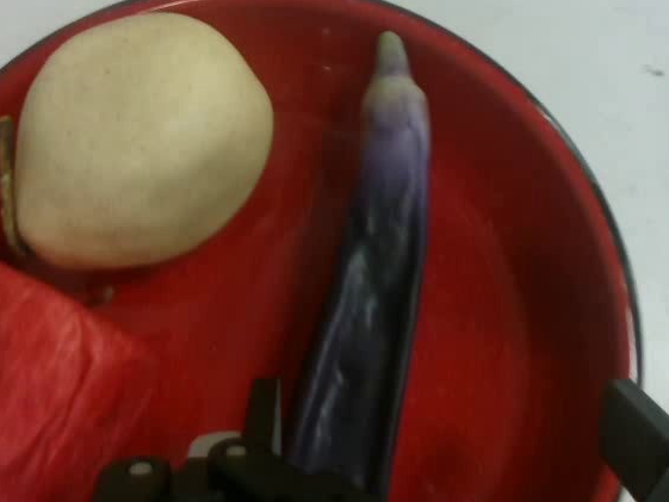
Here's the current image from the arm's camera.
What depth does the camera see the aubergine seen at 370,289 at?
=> about 9.3 inches
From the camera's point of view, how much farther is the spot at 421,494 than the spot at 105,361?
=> about 1.7 inches
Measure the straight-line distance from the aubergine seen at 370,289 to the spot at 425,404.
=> about 1.9 inches
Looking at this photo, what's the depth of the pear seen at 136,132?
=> about 8.3 inches
